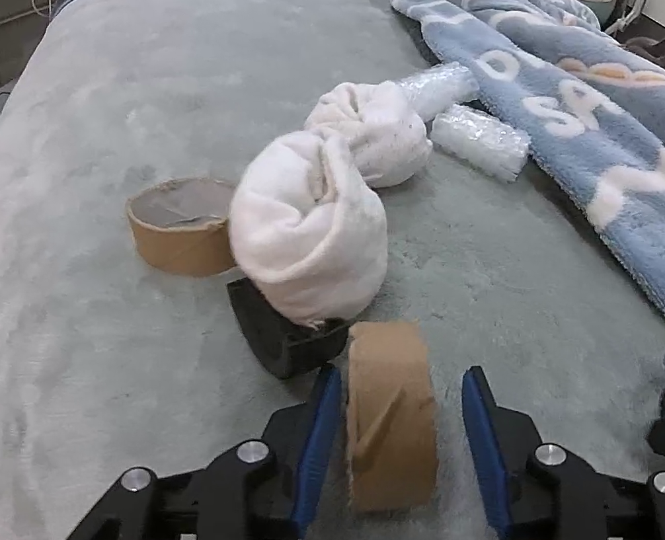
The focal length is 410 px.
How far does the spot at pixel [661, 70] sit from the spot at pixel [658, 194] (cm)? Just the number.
14.5

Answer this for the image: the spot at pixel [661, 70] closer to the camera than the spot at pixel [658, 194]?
No.

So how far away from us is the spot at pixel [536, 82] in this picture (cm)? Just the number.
25.8

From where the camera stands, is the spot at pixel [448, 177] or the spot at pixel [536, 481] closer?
spot at pixel [536, 481]

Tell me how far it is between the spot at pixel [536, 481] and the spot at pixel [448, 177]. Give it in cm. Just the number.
19.1

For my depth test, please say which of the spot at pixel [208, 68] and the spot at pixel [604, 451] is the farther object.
spot at pixel [208, 68]

